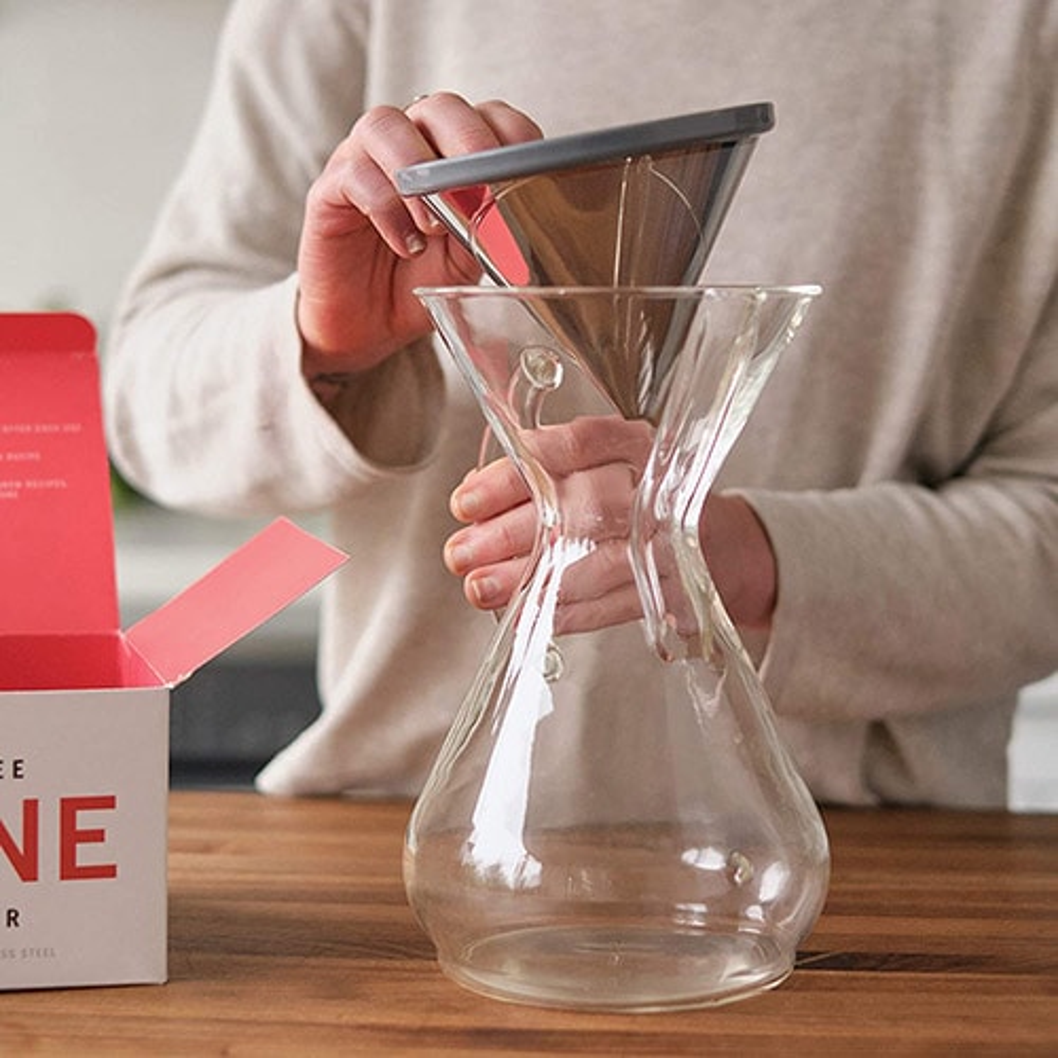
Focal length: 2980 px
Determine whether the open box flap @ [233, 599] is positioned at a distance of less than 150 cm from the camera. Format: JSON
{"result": true}

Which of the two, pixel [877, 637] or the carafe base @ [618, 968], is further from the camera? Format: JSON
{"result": "pixel [877, 637]"}

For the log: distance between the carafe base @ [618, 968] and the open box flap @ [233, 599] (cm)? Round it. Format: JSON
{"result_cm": 19}

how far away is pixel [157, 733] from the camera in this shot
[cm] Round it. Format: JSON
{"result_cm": 99}

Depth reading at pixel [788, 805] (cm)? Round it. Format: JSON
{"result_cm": 97}

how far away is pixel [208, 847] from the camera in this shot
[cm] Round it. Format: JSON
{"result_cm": 122}

